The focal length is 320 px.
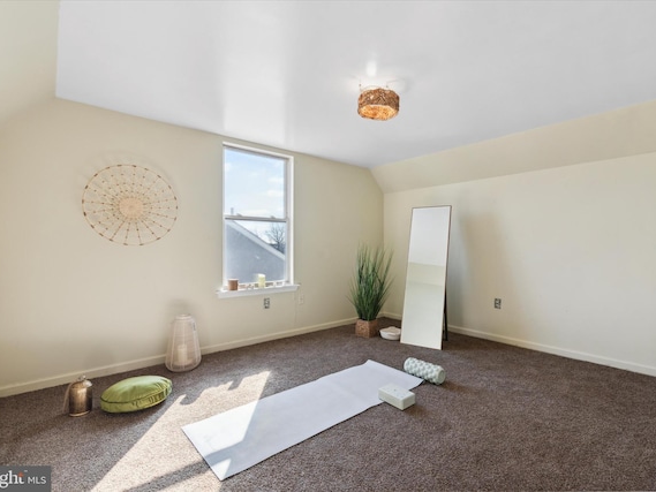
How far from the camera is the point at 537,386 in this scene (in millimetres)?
2599

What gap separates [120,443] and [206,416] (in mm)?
480

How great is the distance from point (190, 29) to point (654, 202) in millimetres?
3846

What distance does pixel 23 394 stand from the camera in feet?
8.31

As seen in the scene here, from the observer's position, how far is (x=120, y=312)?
2.95m

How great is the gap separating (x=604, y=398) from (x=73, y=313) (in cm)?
424

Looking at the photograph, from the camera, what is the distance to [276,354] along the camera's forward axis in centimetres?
341

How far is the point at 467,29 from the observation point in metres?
1.72

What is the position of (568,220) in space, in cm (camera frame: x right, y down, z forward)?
(250, -26, 327)

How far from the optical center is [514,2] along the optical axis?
1.52 meters

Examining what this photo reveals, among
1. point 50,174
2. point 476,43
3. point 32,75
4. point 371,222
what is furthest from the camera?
point 371,222

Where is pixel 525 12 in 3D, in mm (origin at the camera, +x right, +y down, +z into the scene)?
(980, -1160, 1573)

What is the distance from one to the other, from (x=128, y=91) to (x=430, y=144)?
2962 mm

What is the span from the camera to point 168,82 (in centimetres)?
238

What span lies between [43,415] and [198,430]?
3.64 feet

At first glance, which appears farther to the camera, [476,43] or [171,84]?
[171,84]

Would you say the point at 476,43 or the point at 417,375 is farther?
the point at 417,375

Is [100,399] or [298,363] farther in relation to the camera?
[298,363]

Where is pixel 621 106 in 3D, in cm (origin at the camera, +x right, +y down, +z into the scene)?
(242, -115, 257)

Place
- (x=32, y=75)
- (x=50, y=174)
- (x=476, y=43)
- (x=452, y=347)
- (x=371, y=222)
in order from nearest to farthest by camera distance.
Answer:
1. (x=476, y=43)
2. (x=32, y=75)
3. (x=50, y=174)
4. (x=452, y=347)
5. (x=371, y=222)

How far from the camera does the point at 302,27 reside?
5.71ft

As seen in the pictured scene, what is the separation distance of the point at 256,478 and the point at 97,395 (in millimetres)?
1639

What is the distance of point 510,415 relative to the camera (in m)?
2.17
